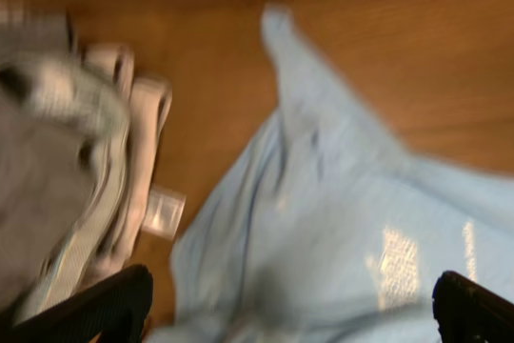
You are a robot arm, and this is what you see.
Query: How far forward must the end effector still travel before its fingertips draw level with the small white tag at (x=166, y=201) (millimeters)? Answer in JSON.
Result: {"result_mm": 201}
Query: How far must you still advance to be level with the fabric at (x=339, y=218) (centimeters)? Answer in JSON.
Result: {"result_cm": 19.7}
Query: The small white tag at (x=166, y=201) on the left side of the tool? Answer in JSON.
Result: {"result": true}
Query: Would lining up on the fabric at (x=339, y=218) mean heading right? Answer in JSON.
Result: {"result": true}
